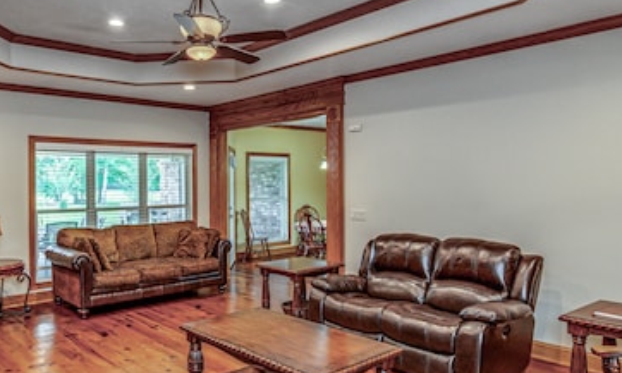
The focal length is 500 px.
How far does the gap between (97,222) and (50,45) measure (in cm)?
255

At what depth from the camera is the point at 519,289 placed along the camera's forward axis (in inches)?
156

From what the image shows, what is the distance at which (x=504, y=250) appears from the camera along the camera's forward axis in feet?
13.7

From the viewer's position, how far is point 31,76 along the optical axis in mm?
5037

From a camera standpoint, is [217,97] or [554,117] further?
[217,97]

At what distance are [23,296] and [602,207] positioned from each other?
19.1ft

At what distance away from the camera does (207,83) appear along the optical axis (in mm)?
5832

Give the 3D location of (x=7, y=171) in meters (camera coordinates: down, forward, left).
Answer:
(-0.20, 5.41, 3.57)

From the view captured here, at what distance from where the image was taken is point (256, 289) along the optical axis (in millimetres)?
6847

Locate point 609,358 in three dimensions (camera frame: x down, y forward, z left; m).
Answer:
(0.95, 3.02, -1.58)

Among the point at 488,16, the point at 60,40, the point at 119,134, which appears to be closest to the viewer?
the point at 488,16

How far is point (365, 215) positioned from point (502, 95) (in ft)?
5.81

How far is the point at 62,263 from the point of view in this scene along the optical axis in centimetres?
522

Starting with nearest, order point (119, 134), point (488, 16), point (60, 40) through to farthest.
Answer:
point (488, 16) < point (60, 40) < point (119, 134)

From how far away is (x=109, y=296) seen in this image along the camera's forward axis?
517 centimetres

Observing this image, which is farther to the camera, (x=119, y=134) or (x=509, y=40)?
(x=119, y=134)

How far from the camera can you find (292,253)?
10.2 metres

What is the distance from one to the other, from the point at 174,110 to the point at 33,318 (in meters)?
3.57

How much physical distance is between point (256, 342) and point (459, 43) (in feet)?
10.5

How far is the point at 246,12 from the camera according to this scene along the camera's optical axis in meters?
4.30

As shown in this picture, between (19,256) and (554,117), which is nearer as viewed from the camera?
(554,117)

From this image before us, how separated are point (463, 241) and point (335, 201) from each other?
1.83 metres

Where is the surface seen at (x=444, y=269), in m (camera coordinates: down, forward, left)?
(0.69, 4.36, -1.05)
